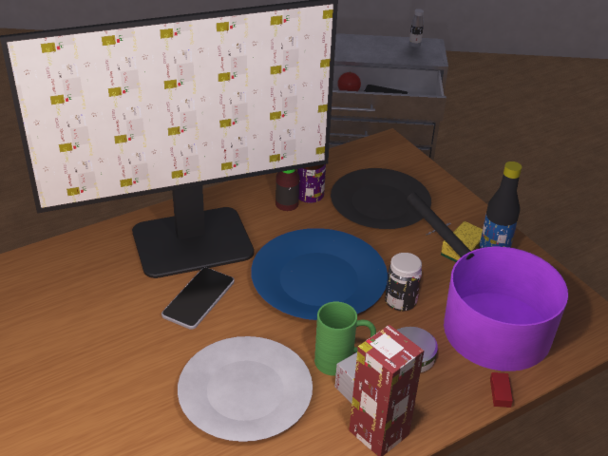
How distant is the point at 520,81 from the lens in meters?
3.95

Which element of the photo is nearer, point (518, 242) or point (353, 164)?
point (518, 242)

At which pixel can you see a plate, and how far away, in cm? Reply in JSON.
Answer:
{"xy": [318, 272], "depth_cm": 163.8}

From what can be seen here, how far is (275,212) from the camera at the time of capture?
178.5 centimetres

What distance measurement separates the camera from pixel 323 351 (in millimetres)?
1415

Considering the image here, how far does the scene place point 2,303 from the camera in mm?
1550

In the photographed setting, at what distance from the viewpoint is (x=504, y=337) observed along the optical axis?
141.0 cm

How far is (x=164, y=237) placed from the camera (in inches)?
66.66

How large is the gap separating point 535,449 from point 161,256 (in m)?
1.28

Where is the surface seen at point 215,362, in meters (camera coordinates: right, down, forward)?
(-0.152, 0.229, 1.445)

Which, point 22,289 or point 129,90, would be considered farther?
point 22,289

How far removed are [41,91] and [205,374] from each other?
54.2 cm

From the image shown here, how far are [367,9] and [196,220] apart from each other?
2634mm

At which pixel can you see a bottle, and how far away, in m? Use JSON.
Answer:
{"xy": [287, 190], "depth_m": 1.755}

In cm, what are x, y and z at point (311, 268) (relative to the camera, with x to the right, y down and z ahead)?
(1.4, 7.9, 164.6)

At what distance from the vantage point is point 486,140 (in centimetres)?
354.9

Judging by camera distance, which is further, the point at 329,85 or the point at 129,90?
the point at 329,85

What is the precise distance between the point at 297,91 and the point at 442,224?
0.36 m

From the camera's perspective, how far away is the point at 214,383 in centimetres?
141.5
